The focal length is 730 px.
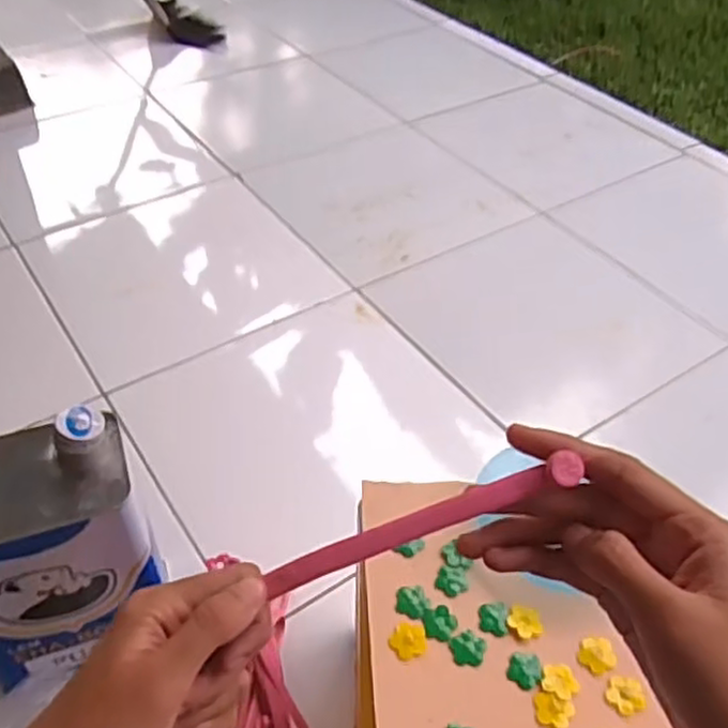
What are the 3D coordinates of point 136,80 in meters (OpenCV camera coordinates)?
(-0.531, -0.660, 1.714)

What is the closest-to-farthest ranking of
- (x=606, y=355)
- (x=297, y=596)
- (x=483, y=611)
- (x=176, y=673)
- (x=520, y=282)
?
1. (x=176, y=673)
2. (x=483, y=611)
3. (x=297, y=596)
4. (x=606, y=355)
5. (x=520, y=282)

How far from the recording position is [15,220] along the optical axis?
1572 millimetres

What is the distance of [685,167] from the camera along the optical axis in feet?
4.416

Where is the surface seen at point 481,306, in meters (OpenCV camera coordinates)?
(0.180, -0.088, 1.131)

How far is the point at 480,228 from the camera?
1.240 meters

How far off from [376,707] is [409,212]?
35.15 inches

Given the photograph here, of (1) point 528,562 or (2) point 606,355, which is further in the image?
(2) point 606,355

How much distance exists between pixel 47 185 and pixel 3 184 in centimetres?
11.1

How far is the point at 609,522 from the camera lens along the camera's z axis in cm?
27.5

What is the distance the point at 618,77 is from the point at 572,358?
1.317 metres

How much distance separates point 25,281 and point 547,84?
112.1cm

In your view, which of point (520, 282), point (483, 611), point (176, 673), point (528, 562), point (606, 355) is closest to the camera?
point (176, 673)

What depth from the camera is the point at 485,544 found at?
28.6cm

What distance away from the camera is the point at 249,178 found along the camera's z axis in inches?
51.44

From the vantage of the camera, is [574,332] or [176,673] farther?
[574,332]

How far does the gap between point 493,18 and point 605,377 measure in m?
1.693

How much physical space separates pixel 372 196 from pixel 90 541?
73.3cm

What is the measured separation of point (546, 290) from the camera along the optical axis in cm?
116.5

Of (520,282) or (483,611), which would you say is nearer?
(483,611)

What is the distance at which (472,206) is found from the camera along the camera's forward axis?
1.274m

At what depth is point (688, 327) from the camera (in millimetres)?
1082

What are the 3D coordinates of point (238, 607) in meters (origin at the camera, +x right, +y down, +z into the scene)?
(-0.047, 0.091, 0.276)
